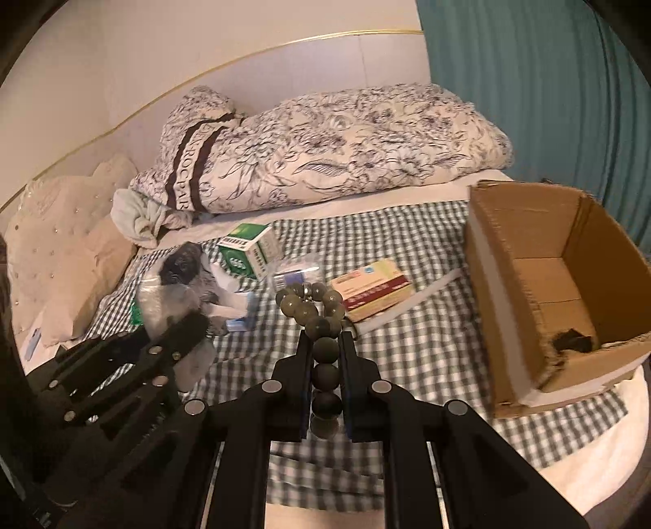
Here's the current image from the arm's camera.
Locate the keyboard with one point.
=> I don't see a keyboard.
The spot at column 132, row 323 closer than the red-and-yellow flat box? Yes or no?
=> no
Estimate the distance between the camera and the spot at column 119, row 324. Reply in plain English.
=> The distance from the camera to the spot at column 119, row 324 is 0.436 metres.
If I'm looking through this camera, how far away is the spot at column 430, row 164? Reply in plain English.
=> From where the picture was taken, the spot at column 430, row 164 is about 0.570 metres away.
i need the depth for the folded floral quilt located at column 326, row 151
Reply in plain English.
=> Looking through the camera, the folded floral quilt located at column 326, row 151 is about 0.570 metres away.
